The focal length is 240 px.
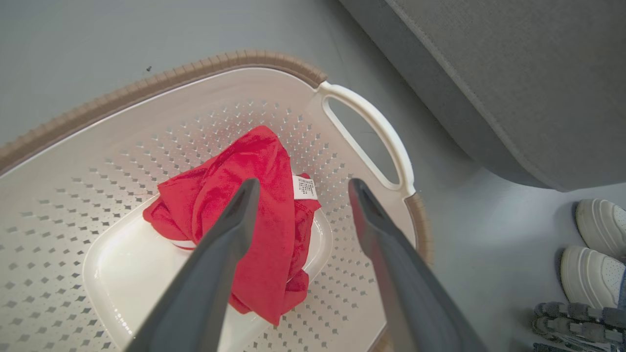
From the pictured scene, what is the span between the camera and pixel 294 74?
0.623 feet

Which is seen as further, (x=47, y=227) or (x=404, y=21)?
(x=404, y=21)

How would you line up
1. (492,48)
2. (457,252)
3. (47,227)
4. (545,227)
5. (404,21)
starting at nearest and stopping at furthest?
1. (47,227)
2. (492,48)
3. (404,21)
4. (457,252)
5. (545,227)

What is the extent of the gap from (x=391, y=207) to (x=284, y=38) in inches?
12.66

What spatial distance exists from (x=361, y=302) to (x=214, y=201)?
143 mm

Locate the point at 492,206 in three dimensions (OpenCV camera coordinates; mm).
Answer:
(302, 64, 392)

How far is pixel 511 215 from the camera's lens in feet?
1.310

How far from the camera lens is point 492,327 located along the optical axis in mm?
329

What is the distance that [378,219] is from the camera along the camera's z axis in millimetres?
75

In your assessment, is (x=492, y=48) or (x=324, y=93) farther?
(x=492, y=48)

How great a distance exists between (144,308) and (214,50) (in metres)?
0.329

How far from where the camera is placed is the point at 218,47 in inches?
13.42

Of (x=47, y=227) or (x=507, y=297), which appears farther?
(x=507, y=297)

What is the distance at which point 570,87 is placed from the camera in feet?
0.667

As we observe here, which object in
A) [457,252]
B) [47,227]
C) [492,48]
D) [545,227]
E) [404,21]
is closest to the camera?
[47,227]

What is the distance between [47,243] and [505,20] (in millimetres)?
454

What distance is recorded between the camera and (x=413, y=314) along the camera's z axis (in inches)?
2.00

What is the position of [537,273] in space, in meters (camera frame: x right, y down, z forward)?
(0.374, 0.175, 0.378)

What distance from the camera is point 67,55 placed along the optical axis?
286 millimetres

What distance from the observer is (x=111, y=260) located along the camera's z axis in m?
0.232

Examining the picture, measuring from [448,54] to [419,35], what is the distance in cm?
4.4

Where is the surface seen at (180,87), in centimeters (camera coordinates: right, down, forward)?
(-10.0, -6.1, 17.8)

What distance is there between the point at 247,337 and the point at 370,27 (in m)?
0.439
